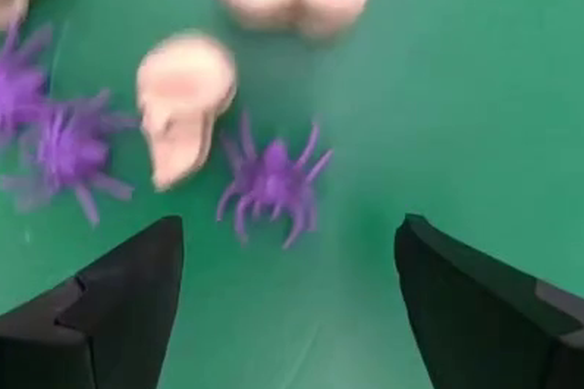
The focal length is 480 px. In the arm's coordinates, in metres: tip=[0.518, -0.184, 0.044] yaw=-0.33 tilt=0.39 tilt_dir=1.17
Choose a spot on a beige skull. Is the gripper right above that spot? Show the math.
Beige skull: at (184, 100)
Going straight down, the gripper lands at: (283, 227)
Error right in the picture ≈ -0.025 m
Error up in the picture ≈ 0.032 m
Picture right, in the arm's axes = (cos(yaw), sin(yaw)) = (cos(-0.33), sin(-0.33)) = (0.946, -0.324)
Picture up, in the arm's axes = (-sin(yaw), cos(yaw)) = (0.324, 0.946)
Move = error right · picture right + error up · picture up = -0.025 · (0.946, -0.324) + 0.032 · (0.324, 0.946) = (-0.013, 0.038) m
New position = tip + move = (0.518, -0.184) + (-0.013, 0.038) = (0.505, -0.146) m
Length of the move = √((-0.013)² + 0.038²) = 0.040 m
Lined up (within 0.02 m)? 0.040 ≥ 0.02, so no
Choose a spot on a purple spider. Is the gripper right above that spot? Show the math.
Purple spider: at (275, 181)
Going straight down, the gripper lands at: (283, 227)
Error right in the picture ≈ -0.002 m
Error up in the picture ≈ 0.012 m
Picture right, in the arm's axes = (cos(yaw), sin(yaw)) = (cos(-0.33), sin(-0.33)) = (0.946, -0.324)
Picture up, in the arm's axes = (-sin(yaw), cos(yaw)) = (0.324, 0.946)
Move = error right · picture right + error up · picture up = -0.002 · (0.946, -0.324) + 0.012 · (0.324, 0.946) = (0.002, 0.012) m
New position = tip + move = (0.518, -0.184) + (0.002, 0.012) = (0.520, -0.172) m
Length of the move = √(0.002² + 0.012²) = 0.012 m
Lined up (within 0.02 m)? 0.012 < 0.02, so yes
